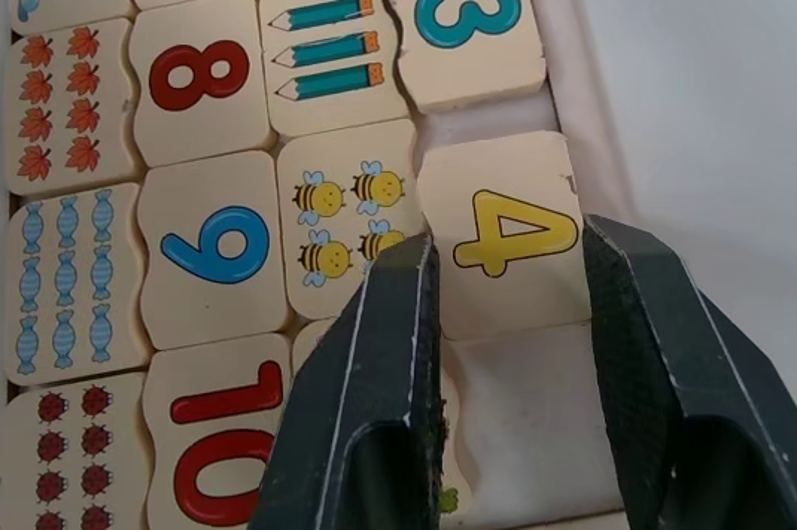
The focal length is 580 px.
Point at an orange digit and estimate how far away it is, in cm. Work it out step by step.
Location: (170, 99)
Endpoints: (149, 87), (247, 57)
Size in pixels = √((247 - 149)² + (87 - 57)²) = 102 px
Actual size ≈ 2.2 cm
Distance from the camera = focal length × actual size / size in pixels = 580 × 2.2 / 102 = 12.5 cm
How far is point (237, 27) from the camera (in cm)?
12.2
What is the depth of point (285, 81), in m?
0.119
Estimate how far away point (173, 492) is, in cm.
10.3
